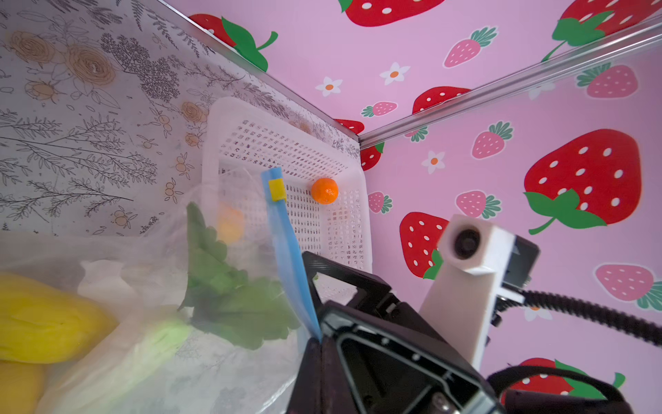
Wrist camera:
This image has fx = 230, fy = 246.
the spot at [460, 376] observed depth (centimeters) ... 10.7
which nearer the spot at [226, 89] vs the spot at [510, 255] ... spot at [510, 255]
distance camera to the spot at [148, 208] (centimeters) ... 28.7
